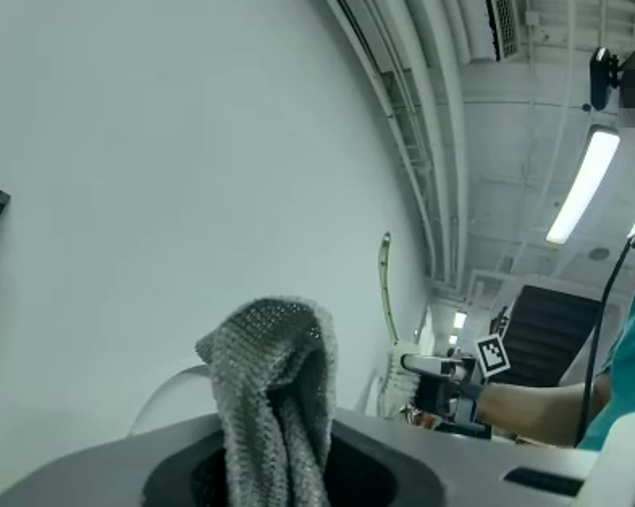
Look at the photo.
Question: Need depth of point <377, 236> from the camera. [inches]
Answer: roughly 62.3 inches

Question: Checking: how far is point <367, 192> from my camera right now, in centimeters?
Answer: roughly 140.3 centimeters

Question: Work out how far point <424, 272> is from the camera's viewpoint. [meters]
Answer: roughly 3.056 meters

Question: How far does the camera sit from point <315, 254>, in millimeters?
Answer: roughly 1037 millimeters

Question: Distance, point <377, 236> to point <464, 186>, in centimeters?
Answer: roughly 77.8 centimeters

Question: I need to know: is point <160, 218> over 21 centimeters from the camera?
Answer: yes

